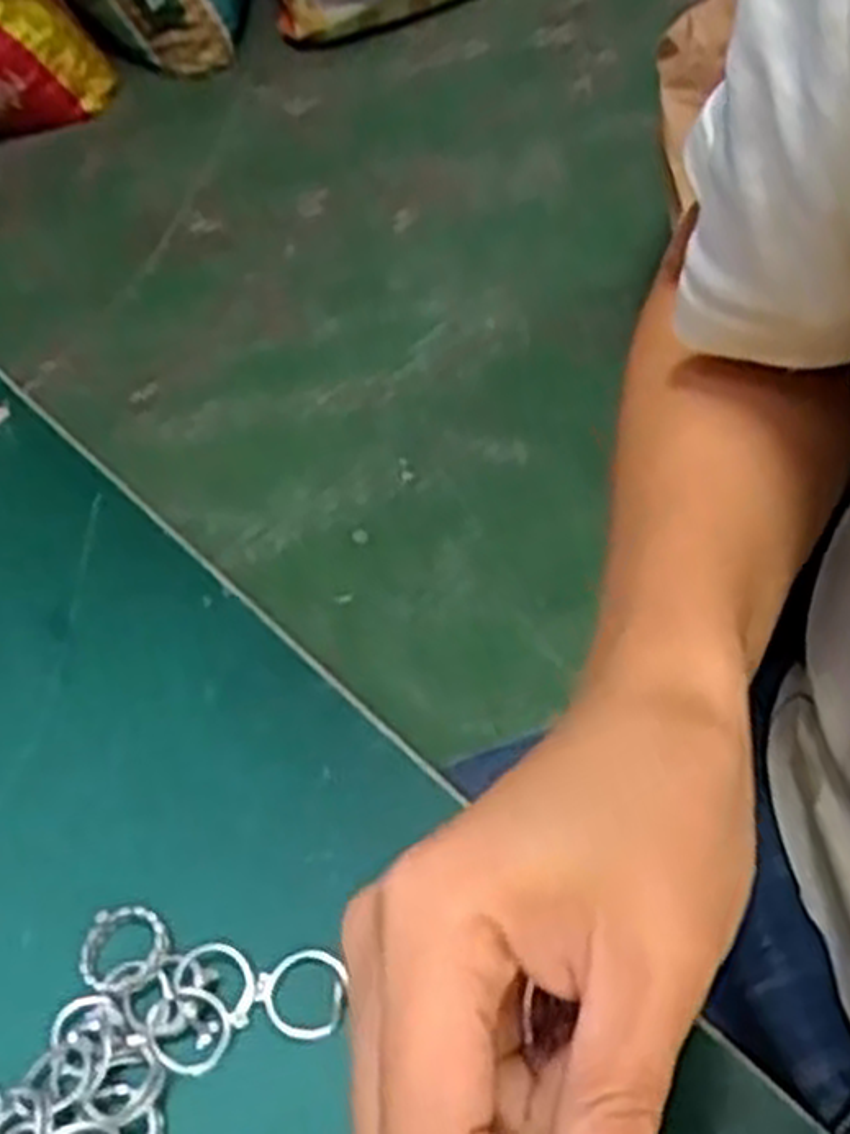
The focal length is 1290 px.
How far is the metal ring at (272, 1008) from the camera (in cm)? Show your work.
Edges: (305, 949), (305, 1042)
Real span: about 2.4 cm
Apparent span = 1042 - 949 = 93 px
Distance = focal length * real span / apparent span = 1290 * 2.4 / 93 = 33.3 cm
